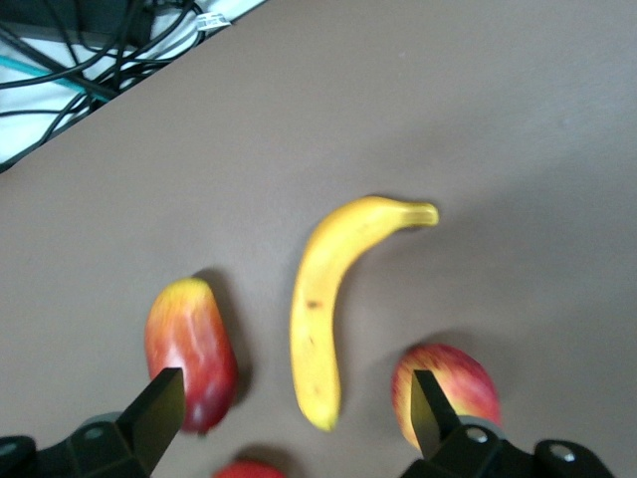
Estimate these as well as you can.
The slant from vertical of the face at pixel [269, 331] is 90 deg.
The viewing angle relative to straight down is 10 deg.
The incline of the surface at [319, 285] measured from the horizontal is 10 deg.
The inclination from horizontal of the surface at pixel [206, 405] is 29 deg.
